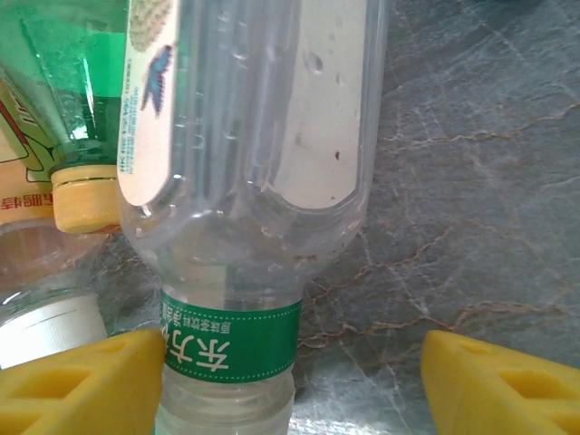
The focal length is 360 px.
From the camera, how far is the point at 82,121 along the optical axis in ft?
0.347

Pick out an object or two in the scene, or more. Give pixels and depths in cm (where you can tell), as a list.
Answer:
- clear bottle (255, 181)
- green bottle (54, 82): 10.4 cm
- white cap (45, 321): 11.4 cm

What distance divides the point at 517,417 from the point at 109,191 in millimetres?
110

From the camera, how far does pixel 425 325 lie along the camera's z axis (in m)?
0.112

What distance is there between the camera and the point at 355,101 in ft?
0.256

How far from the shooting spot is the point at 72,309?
120mm

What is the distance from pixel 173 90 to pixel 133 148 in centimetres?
1.5

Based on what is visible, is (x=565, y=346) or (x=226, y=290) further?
(x=565, y=346)

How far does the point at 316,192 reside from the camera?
0.245 ft

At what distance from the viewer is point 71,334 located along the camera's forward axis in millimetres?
118

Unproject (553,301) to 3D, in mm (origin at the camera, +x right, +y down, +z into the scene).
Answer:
(76, 25, 102)

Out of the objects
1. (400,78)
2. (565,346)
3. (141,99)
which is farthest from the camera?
(400,78)

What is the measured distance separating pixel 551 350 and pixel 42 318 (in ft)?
0.513

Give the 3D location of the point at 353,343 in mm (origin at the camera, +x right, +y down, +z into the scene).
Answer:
(20, 43, 118)

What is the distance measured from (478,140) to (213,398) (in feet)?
0.352

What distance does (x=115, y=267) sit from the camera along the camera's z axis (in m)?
0.150

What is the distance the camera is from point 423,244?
0.114 m
